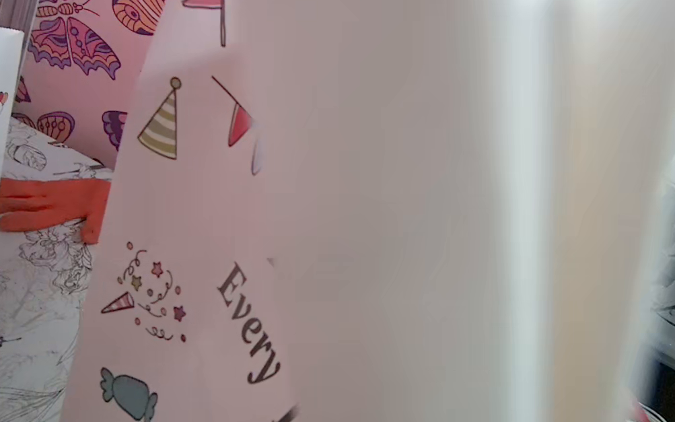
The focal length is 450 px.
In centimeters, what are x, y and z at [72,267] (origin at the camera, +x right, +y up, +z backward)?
(-32.0, -6.0, -60.5)

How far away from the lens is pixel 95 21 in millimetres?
743

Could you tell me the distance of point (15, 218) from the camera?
0.620 meters

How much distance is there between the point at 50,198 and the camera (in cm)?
66.5

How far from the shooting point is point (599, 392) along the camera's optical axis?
2.39 inches

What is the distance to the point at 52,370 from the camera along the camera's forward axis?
49.9 cm

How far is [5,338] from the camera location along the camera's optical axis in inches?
19.91

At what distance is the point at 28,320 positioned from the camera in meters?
0.531

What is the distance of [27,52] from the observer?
0.781 m

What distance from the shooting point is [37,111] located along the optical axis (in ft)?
2.687
